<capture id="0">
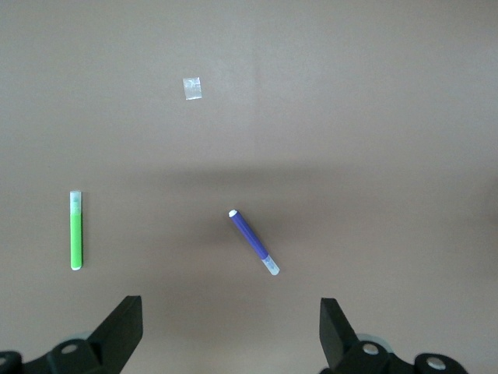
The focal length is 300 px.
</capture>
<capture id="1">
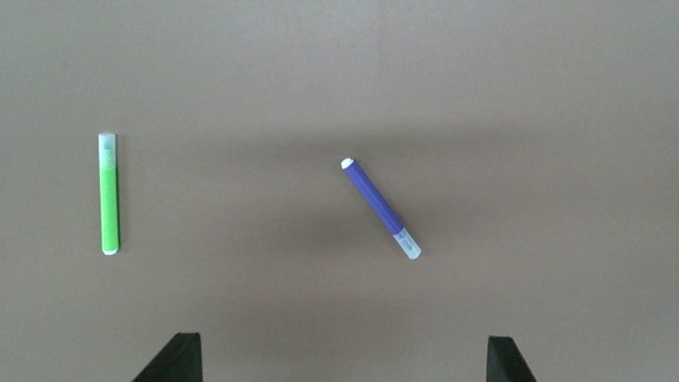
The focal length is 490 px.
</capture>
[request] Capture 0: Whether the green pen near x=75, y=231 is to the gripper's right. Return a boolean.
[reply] false
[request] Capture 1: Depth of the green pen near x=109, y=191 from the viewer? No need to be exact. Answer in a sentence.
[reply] The photo places the green pen near x=109, y=191 at a depth of 0.51 meters.
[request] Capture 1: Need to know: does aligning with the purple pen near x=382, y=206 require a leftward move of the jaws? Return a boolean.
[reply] false
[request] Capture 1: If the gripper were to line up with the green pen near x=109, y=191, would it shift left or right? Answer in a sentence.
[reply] With respect to the fingers, the green pen near x=109, y=191 is located on the left.
